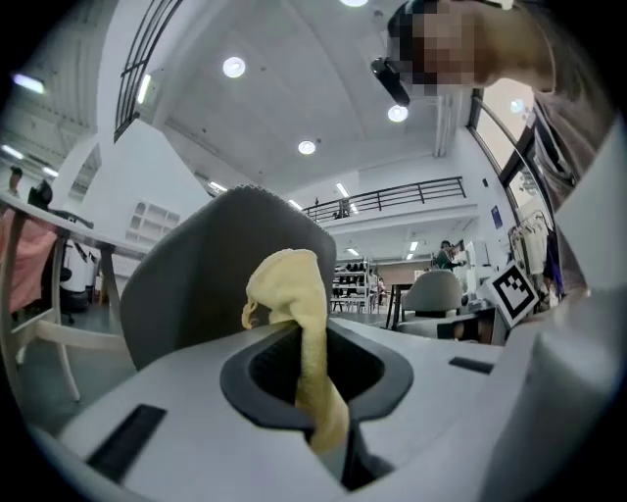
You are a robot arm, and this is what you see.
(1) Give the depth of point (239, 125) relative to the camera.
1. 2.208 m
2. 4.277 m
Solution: 2
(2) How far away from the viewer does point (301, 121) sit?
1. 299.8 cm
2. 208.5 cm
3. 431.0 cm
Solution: 3
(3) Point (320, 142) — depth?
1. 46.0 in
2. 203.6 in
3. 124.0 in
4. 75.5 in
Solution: 2
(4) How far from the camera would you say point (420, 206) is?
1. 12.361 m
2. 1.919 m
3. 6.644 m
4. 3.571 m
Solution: 4
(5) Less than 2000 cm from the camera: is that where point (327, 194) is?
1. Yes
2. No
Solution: 1
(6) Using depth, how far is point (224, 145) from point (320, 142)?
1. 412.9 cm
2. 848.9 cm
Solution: 1
